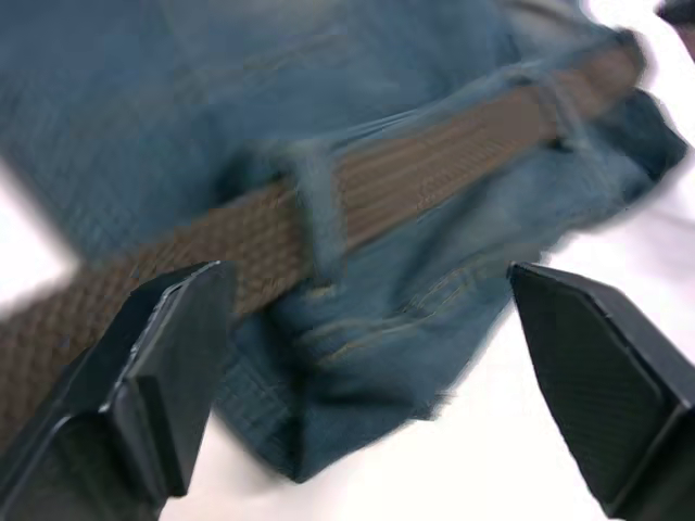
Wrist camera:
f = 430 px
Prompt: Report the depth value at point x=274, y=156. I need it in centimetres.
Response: 13.7 cm

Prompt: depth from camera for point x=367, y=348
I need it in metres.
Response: 0.129 m

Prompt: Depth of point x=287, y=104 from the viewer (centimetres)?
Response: 18.1 cm

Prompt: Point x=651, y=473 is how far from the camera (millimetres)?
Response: 61 mm

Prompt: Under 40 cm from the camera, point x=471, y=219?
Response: yes

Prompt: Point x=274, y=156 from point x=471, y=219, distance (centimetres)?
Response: 8.9 cm

